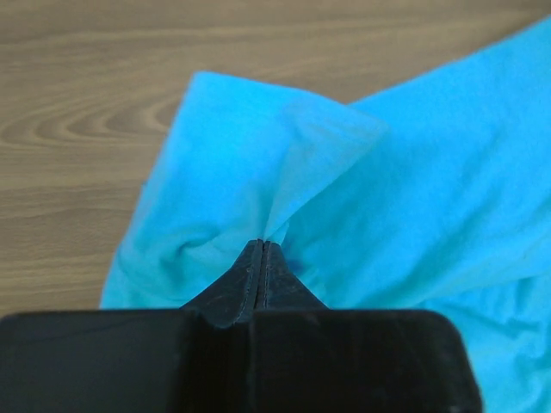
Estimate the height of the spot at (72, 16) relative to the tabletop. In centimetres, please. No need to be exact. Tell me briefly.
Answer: Relative to the tabletop, the height of the spot at (72, 16) is 0 cm.
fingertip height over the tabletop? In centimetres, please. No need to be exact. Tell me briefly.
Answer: The tool tip's height over the tabletop is 8 cm.
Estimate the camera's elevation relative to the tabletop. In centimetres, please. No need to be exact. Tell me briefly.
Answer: The camera is 23 cm above the tabletop.
